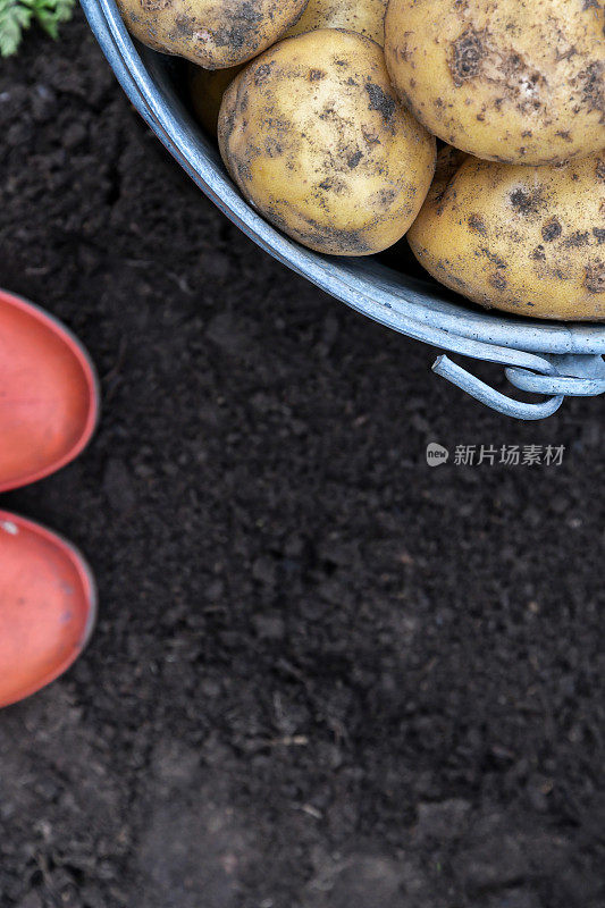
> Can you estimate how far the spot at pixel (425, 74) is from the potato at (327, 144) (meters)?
0.044
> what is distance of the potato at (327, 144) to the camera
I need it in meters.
0.427
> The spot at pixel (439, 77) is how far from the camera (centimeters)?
41.0
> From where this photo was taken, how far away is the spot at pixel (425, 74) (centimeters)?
41.2
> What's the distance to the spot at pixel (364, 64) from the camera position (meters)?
0.432
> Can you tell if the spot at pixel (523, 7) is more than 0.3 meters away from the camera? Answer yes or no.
yes
